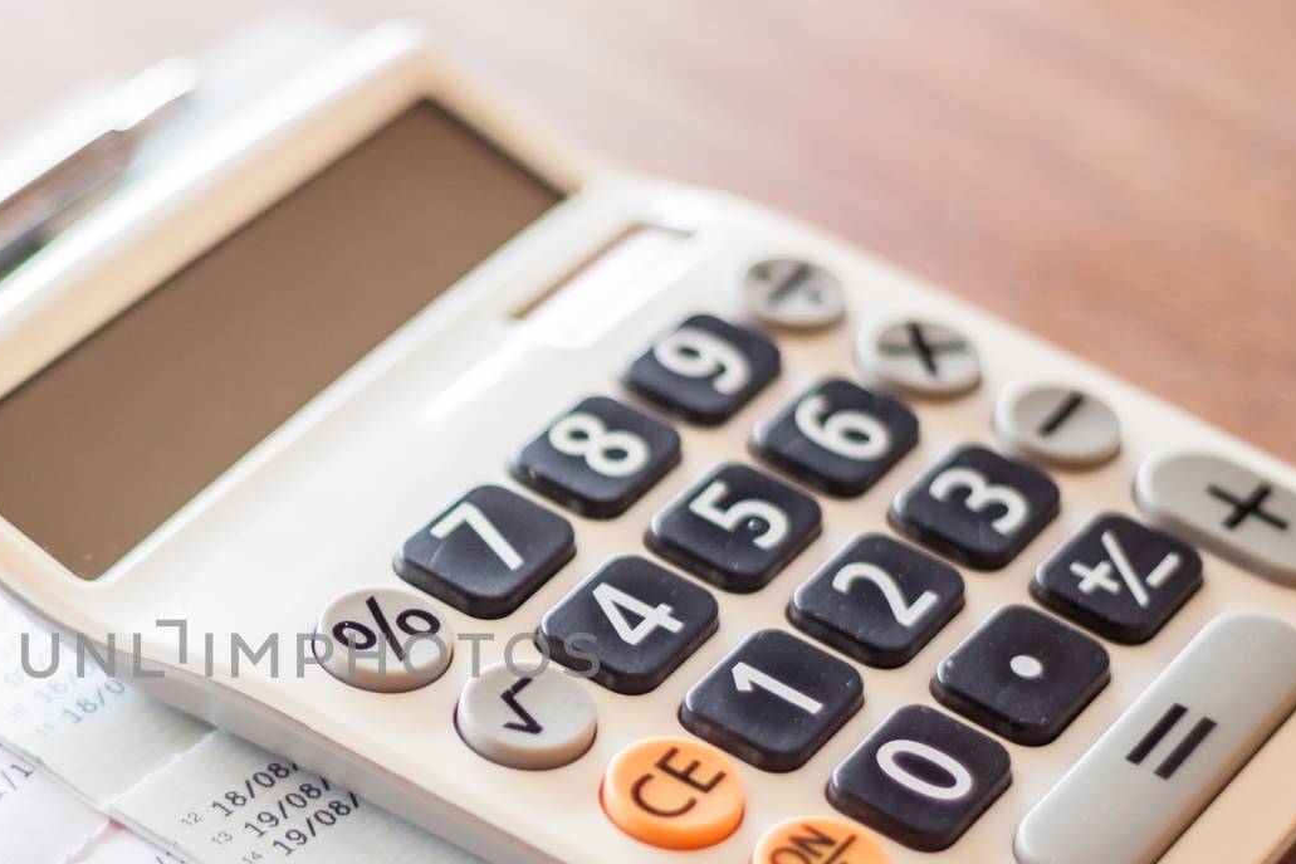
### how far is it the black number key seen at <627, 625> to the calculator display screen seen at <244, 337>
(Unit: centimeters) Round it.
around 6 cm

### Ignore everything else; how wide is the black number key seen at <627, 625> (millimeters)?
around 14 mm

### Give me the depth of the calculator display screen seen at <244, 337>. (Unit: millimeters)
around 328 mm

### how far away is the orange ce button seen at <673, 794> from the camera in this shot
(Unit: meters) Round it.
around 0.29 m

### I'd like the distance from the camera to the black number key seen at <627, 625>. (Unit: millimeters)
around 302 mm

